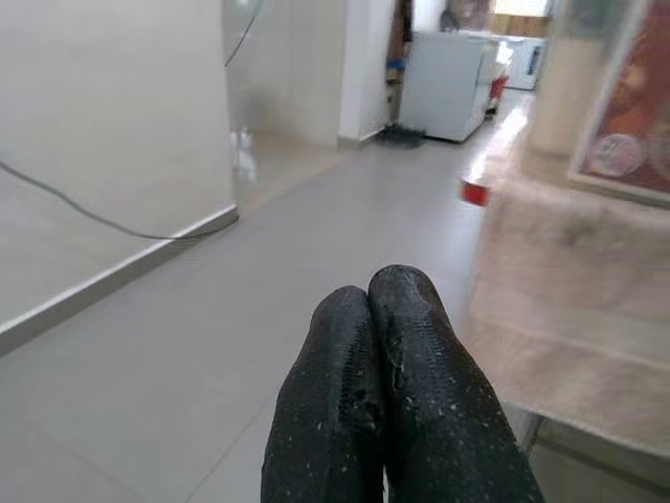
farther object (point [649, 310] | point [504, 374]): point [504, 374]
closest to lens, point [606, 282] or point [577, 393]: point [606, 282]
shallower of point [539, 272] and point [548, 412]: point [539, 272]
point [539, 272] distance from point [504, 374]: 12.8 centimetres
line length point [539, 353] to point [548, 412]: 8.1 centimetres
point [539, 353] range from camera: 42.2 centimetres
